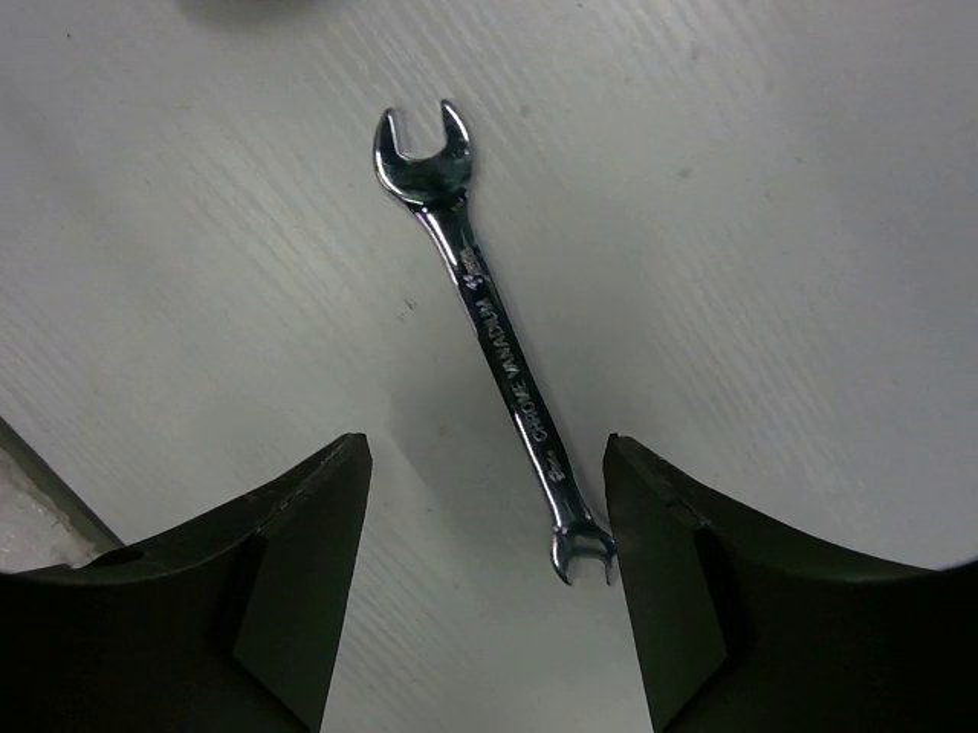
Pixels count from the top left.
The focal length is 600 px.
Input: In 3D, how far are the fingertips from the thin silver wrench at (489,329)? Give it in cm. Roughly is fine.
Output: roughly 3 centimeters
